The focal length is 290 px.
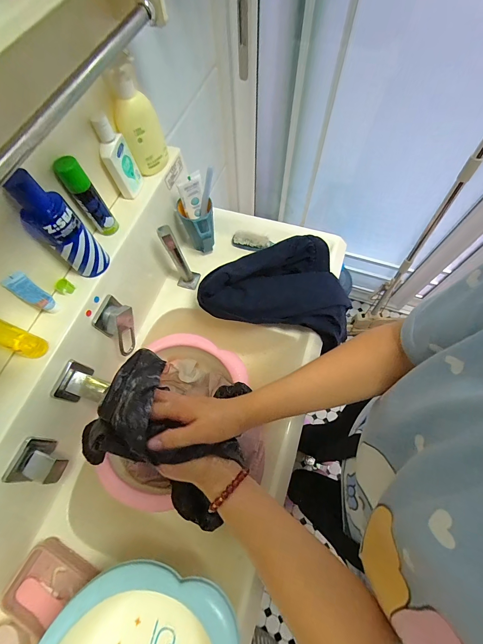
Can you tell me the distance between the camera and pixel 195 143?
994 millimetres

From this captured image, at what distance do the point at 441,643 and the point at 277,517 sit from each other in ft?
0.474

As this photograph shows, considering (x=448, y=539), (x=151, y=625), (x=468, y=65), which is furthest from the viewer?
(x=468, y=65)

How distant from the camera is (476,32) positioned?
29.28 inches

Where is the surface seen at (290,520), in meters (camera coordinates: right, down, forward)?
(0.051, 0.208, 0.301)

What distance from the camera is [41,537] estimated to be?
45.9 centimetres

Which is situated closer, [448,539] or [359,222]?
[448,539]

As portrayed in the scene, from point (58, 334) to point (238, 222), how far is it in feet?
1.464

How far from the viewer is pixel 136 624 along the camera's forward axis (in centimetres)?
42.0

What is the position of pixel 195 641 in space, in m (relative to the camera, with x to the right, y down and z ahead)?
(-0.066, 0.465, 0.419)

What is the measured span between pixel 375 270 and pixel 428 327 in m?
1.143

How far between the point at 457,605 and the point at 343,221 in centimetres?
157.9

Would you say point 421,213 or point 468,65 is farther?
point 421,213

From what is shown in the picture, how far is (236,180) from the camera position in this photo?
3.737 feet

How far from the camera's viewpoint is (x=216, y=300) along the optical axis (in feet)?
1.783

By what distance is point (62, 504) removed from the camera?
1.613ft

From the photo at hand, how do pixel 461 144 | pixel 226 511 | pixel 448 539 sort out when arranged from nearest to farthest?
pixel 448 539, pixel 226 511, pixel 461 144

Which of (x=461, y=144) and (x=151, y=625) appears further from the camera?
(x=461, y=144)

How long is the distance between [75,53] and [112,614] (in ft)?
2.719

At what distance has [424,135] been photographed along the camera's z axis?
1129 mm

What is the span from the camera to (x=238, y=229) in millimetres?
684

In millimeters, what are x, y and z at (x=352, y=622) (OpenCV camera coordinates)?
(92, 248, 238)

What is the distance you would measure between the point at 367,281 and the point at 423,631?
1357 millimetres
